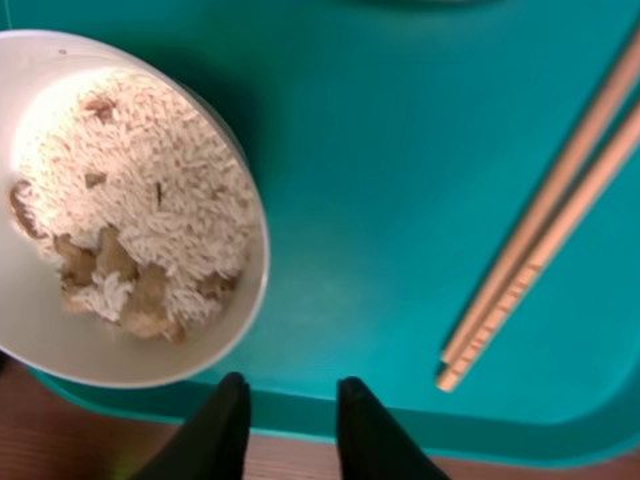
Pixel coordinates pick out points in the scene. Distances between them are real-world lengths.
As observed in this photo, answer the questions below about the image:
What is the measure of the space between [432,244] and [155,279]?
110mm

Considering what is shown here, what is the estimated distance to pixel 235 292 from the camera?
0.156 metres

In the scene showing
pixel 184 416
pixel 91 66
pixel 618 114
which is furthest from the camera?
pixel 184 416

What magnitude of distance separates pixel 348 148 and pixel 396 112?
2.1 centimetres

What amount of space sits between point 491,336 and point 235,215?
0.129 metres

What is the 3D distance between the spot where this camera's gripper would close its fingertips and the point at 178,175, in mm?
88

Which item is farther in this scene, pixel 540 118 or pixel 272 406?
pixel 272 406

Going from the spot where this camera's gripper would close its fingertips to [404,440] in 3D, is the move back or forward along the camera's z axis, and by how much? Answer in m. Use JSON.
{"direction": "back", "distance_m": 0.029}

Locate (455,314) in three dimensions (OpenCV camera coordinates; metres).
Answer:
(0.060, 0.033, 0.196)

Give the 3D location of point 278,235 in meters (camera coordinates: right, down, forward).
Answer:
(-0.018, -0.002, 0.180)

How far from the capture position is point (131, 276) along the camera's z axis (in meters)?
0.150

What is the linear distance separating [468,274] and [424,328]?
0.107 feet

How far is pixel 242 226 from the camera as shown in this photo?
0.150m

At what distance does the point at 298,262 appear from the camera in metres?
0.185

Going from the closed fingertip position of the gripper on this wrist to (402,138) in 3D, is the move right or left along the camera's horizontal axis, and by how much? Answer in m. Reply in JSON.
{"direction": "right", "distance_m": 0.037}

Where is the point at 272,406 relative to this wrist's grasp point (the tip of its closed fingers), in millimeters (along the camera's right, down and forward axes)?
(-17, 48, 119)

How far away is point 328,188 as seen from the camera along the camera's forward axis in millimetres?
171

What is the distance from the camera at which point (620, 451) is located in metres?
0.209

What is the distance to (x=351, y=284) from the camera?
0.190 metres

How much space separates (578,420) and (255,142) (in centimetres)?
20.4

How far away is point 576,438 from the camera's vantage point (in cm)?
21.5

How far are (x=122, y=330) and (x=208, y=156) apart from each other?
0.247 feet

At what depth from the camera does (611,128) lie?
0.531 ft

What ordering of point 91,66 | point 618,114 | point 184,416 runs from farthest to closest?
1. point 184,416
2. point 618,114
3. point 91,66

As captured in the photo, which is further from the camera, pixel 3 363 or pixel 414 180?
pixel 3 363

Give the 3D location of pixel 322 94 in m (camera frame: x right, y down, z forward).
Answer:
(0.001, -0.053, 0.156)

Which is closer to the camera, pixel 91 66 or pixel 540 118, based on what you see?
pixel 91 66
